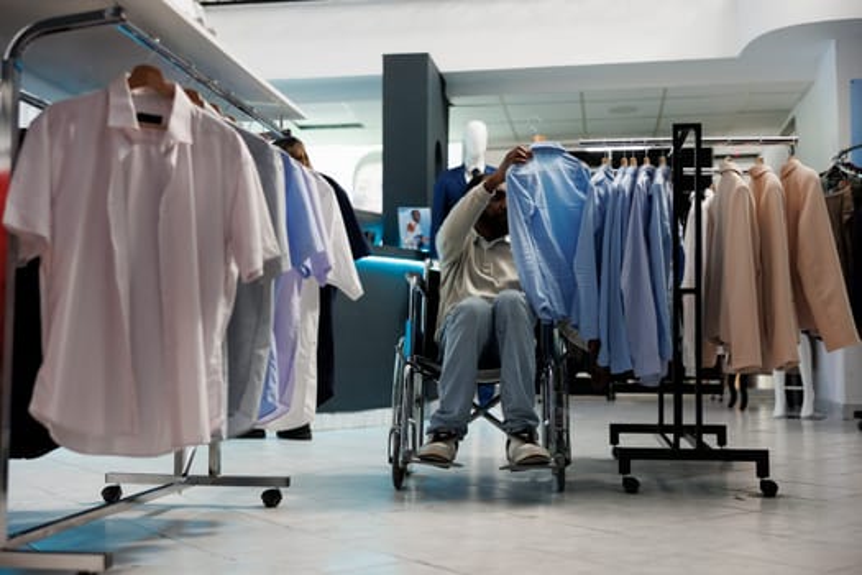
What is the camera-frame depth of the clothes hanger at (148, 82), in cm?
196.9
